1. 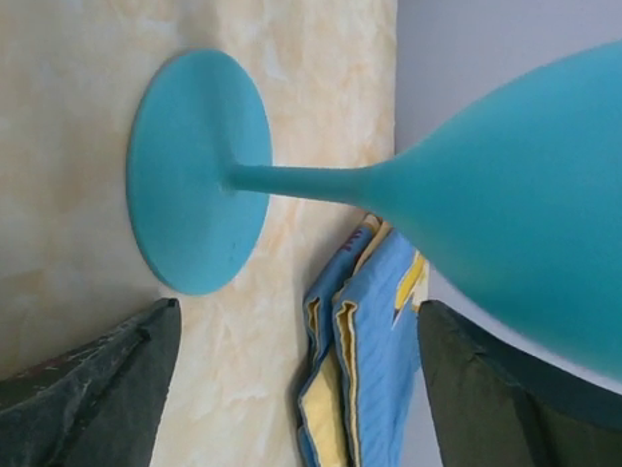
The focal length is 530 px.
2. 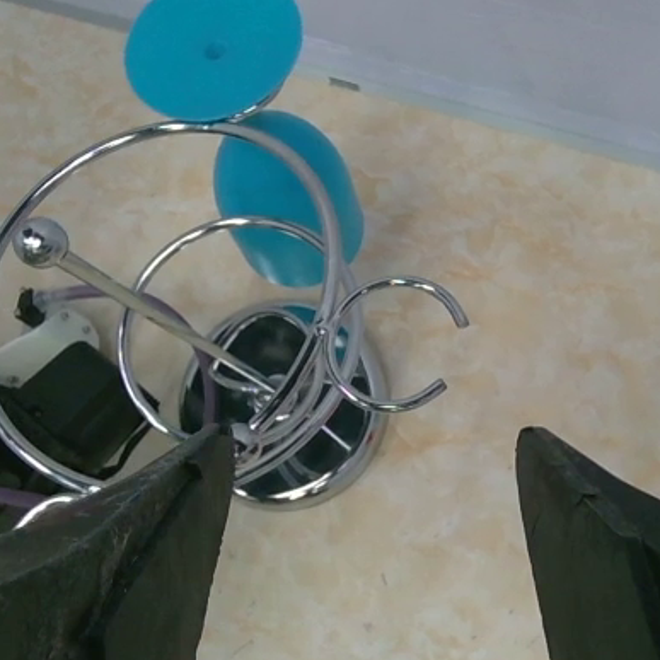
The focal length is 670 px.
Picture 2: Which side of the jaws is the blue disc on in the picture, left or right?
left
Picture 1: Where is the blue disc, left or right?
left
